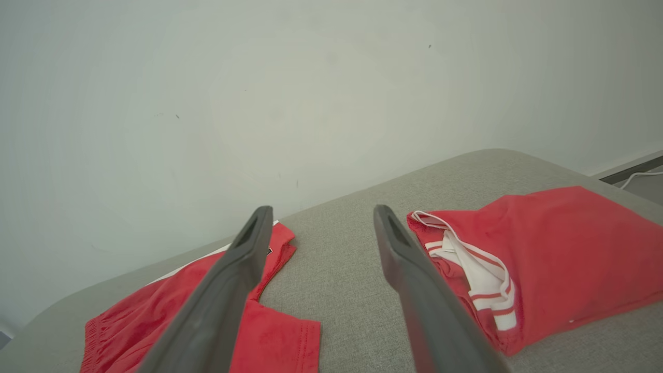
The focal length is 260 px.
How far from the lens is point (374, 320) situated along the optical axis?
0.24m

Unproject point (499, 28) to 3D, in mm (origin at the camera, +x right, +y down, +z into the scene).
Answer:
(365, -341, 541)

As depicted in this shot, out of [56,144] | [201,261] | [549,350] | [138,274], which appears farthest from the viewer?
[56,144]

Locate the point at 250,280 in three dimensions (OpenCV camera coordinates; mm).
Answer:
(-26, 30, 81)

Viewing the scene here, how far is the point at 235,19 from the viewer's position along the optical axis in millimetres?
486

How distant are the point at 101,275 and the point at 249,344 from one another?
721mm

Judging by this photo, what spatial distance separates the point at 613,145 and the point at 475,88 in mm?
491

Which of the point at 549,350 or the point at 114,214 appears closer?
the point at 549,350

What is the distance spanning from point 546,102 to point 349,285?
692mm

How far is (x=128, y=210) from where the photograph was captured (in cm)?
61.6

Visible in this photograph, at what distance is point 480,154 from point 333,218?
31.4 centimetres

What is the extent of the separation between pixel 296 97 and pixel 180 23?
0.26 m

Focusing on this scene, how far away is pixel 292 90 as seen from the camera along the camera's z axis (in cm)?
54.8

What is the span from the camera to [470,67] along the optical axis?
1.859ft

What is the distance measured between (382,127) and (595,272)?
0.46 metres

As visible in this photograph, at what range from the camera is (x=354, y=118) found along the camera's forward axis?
58.5 centimetres

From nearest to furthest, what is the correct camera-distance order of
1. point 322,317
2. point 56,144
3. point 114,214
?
point 322,317 < point 56,144 < point 114,214

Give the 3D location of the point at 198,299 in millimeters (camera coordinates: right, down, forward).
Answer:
(-35, 30, 66)

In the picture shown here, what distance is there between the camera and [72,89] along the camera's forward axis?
497mm

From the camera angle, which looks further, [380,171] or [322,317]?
[380,171]

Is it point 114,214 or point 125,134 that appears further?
point 114,214

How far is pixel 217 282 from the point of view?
71mm

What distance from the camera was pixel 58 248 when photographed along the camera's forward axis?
2.099 ft
